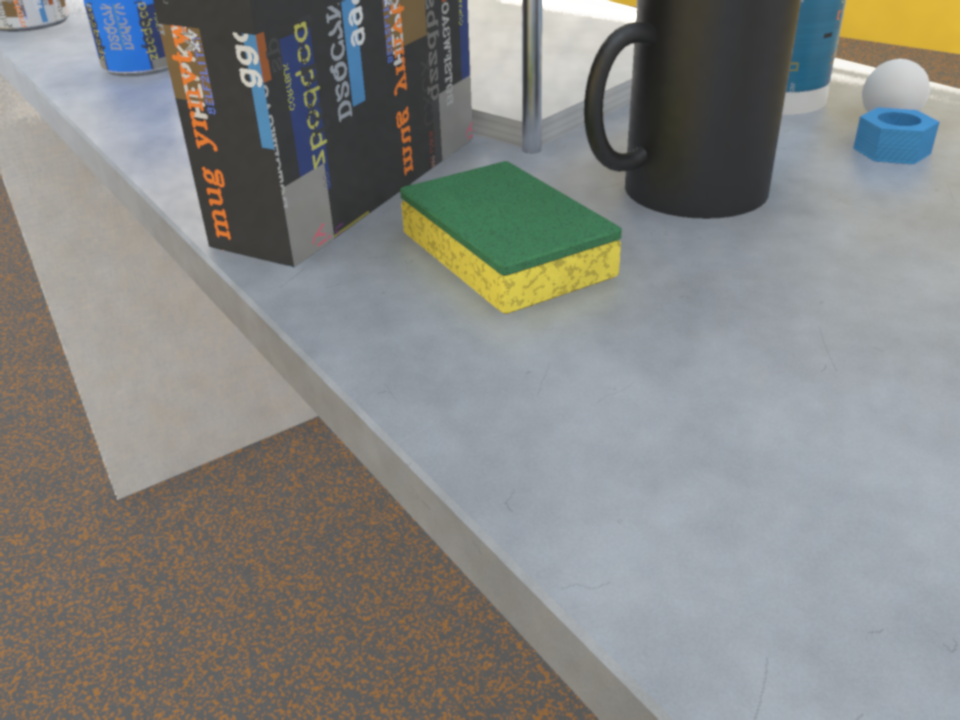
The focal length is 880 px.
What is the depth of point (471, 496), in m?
0.30
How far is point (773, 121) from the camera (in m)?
0.45
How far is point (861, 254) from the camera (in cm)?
43.4
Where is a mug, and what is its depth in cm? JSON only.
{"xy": [698, 103], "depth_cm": 43.9}
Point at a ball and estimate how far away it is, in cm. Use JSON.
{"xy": [896, 86], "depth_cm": 55.4}
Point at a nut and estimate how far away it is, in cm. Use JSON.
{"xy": [896, 135], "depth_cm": 51.7}
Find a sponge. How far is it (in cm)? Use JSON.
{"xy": [511, 235], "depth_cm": 40.4}
